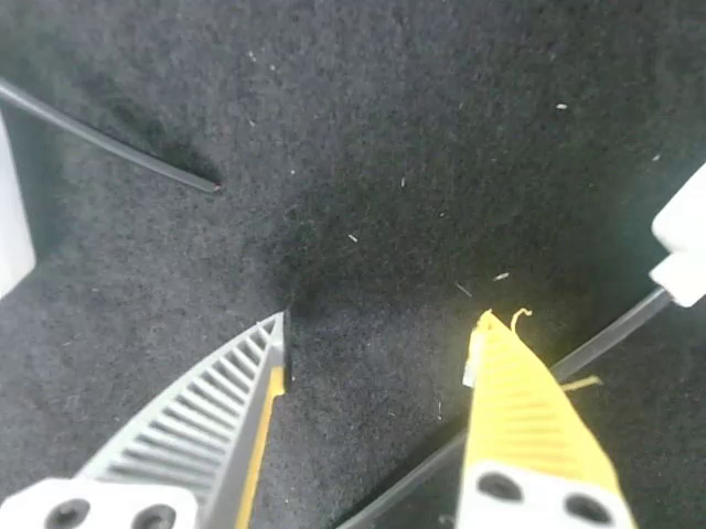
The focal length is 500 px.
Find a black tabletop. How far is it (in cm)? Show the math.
Position in the image: (365, 121)
Endpoints: (38, 264), (654, 264)
Apparent size = 654 - 38 = 616 px
Physical size ≈ 15.2 cm
Distance = focal length · physical size / apparent size = 500 · 15.2 / 616 = 12.3 cm
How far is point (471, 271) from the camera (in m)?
0.126
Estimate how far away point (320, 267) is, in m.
0.125
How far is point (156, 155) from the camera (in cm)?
11.6
